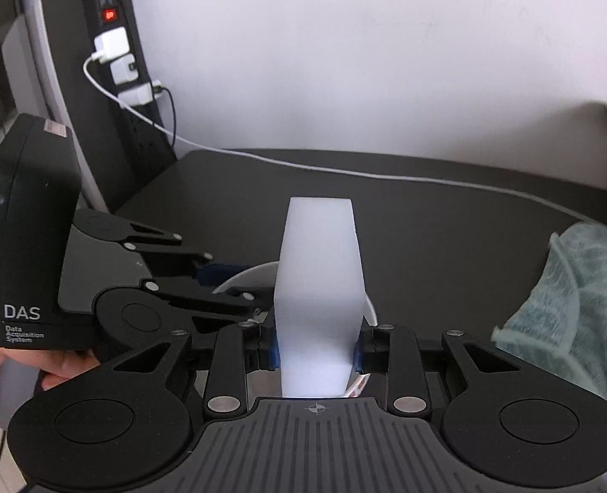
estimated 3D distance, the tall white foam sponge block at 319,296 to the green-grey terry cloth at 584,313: 0.209 m
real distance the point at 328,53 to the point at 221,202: 0.268 m
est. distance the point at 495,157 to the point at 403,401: 0.476 m
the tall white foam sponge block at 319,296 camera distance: 0.105 m
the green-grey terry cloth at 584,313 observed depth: 0.161 m
